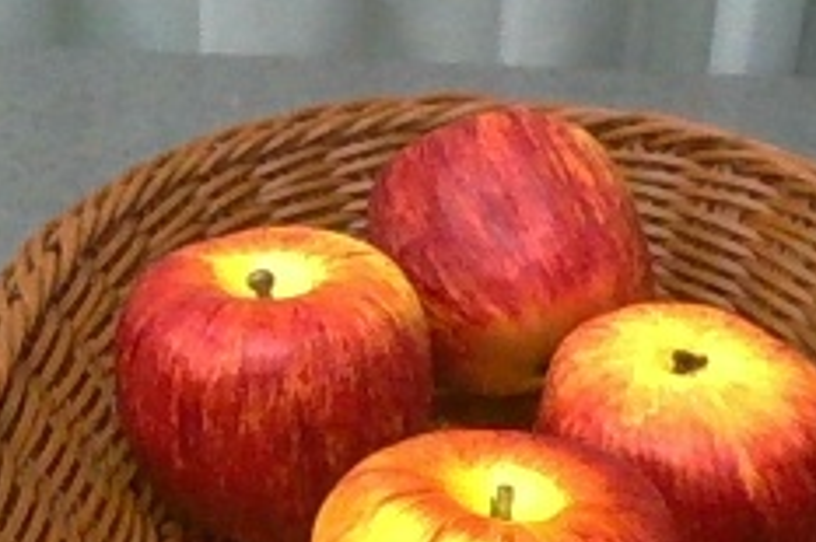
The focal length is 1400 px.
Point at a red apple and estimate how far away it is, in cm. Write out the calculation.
Pixel: (267, 340)
Opposite edges: (152, 479), (377, 254)
Apparent size = √((377 - 152)² + (479 - 254)²) = 318 px
True size ≈ 7.1 cm
Distance from the camera = focal length × true size / apparent size = 1400 × 7.1 / 318 = 31.3 cm
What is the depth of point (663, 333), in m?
0.30
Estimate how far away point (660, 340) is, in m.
0.30
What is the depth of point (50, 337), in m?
0.32
